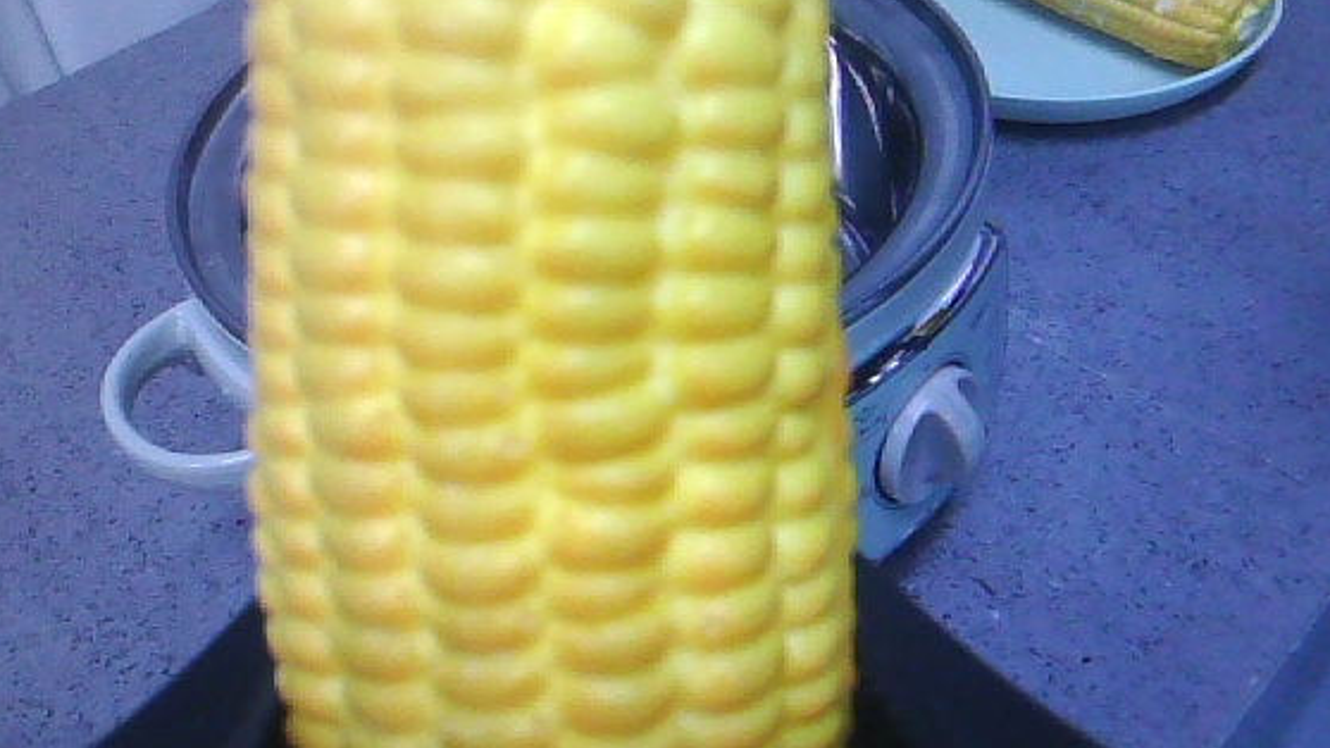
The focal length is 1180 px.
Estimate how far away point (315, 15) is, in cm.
7.7
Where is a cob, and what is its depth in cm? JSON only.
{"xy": [547, 344], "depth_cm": 7.6}
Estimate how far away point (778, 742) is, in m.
0.09
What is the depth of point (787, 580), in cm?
8.4
